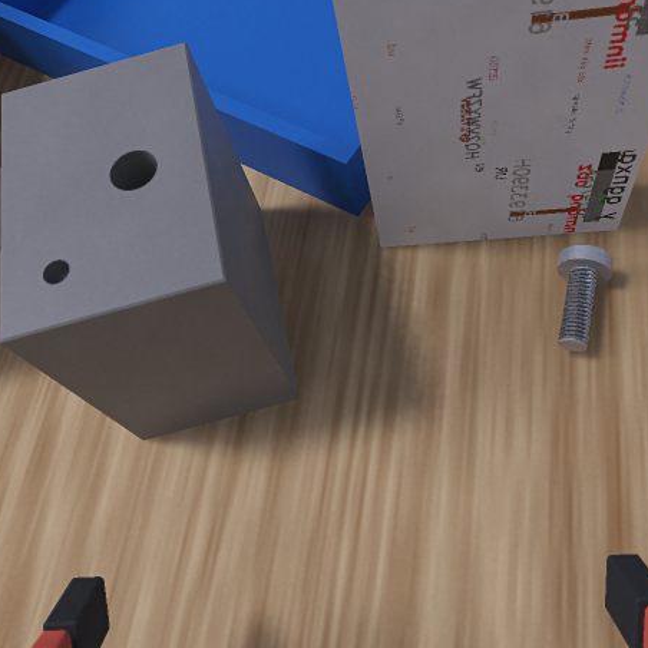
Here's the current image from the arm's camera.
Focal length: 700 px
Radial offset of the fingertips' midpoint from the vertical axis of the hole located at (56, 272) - 8.4 cm
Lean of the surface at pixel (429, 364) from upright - 90 degrees
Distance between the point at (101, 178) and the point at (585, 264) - 13.0 cm
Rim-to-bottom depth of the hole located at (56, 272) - 0.4 cm
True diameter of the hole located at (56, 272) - 0.6 cm
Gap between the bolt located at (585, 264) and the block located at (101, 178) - 7.5 cm
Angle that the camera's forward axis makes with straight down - 27 degrees
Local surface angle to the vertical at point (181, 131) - 90 degrees
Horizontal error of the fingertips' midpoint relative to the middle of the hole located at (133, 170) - 9.7 cm
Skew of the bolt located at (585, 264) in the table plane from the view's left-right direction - 73 degrees
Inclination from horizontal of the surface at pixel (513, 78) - 90 degrees
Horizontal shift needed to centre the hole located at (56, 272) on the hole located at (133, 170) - 2.8 cm
